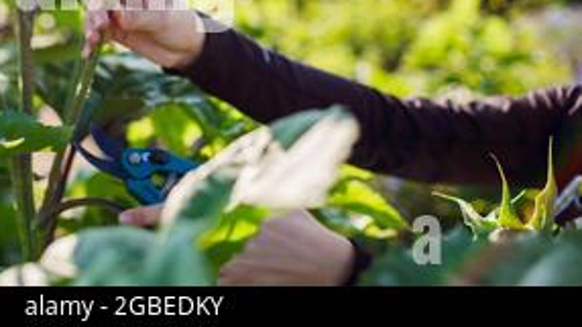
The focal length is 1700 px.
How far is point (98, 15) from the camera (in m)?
1.428
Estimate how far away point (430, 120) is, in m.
1.765
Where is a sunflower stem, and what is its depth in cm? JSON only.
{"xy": [23, 76], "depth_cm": 142.5}
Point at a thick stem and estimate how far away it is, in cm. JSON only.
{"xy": [82, 90], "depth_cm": 142.3}
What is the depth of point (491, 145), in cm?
178.9
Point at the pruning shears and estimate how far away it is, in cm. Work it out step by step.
Position in the image: (137, 167)
Edge pixels: (78, 143), (178, 181)
Span in the image = sqrt((178 - 78)^2 + (181 - 143)^2) = 107 px
Real span: about 9.2 cm
Distance = focal length * real span / span in the image = 1700 * 9.2 / 107 = 146.2 cm
